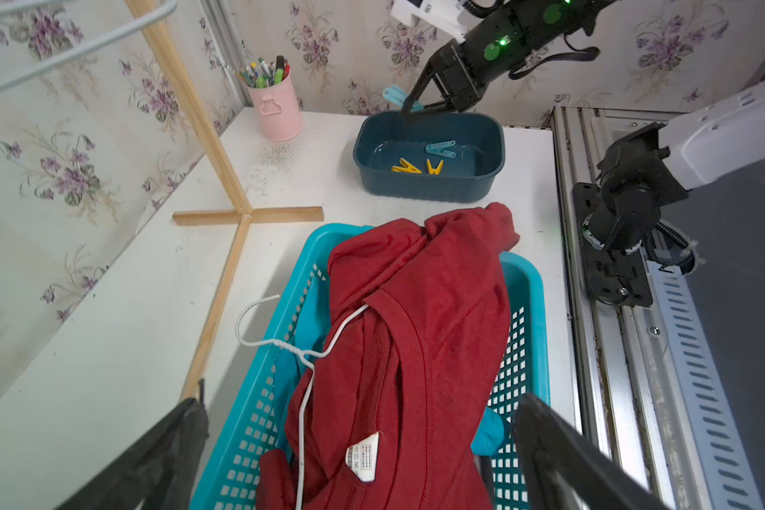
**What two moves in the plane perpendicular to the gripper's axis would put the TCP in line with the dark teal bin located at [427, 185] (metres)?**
The alignment correction needed for the dark teal bin located at [427, 185] in the gripper's frame is 0.108 m right and 0.077 m down.

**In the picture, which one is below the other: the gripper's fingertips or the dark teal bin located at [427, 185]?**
The gripper's fingertips appear below the dark teal bin located at [427, 185] in the picture.

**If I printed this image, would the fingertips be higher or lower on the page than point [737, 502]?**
The fingertips are higher in the image.

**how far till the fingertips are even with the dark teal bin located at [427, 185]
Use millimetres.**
Projected onto the approach axis, the distance from the fingertips to the dark teal bin located at [427, 185] comes to 425 mm.

